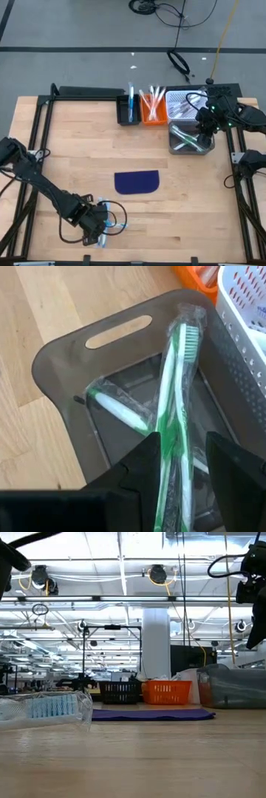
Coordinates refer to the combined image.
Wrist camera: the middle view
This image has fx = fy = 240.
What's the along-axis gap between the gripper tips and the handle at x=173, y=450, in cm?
8.1 centimetres
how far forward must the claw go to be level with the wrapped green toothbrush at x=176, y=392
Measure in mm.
93 millimetres
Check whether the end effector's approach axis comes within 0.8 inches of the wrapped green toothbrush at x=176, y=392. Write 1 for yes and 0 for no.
1
